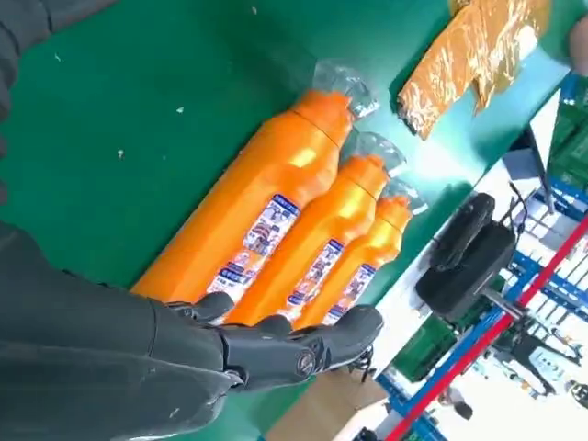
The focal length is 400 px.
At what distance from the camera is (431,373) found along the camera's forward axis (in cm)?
251.2

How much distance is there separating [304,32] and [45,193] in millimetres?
226

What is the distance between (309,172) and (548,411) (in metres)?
4.701

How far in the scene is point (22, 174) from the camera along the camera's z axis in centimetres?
23.4

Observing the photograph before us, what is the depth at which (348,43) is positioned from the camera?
36.1 centimetres

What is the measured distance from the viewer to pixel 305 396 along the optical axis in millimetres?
859

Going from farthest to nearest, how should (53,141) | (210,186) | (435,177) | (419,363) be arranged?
(419,363)
(435,177)
(210,186)
(53,141)

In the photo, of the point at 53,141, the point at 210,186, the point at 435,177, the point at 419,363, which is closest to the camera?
the point at 53,141

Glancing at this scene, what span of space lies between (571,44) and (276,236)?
0.713 meters

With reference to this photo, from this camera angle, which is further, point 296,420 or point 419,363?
point 419,363

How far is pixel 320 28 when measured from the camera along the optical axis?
32.9 cm

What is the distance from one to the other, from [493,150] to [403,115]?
16.09 inches

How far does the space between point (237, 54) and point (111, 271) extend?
0.200 meters

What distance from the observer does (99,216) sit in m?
0.287

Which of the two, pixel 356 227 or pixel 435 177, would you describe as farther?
pixel 435 177

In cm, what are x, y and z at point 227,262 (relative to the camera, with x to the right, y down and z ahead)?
(-5.2, 3.3, 30.9)

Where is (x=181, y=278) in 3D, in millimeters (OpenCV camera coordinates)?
(-86, 44, 299)

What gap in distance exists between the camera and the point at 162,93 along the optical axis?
0.267m

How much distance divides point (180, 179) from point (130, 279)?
0.338 feet

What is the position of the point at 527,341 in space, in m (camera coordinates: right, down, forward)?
(2.336, 1.211, 4.026)

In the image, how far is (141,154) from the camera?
0.283 meters

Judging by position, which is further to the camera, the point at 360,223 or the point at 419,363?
the point at 419,363

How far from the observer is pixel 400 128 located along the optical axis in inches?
19.85
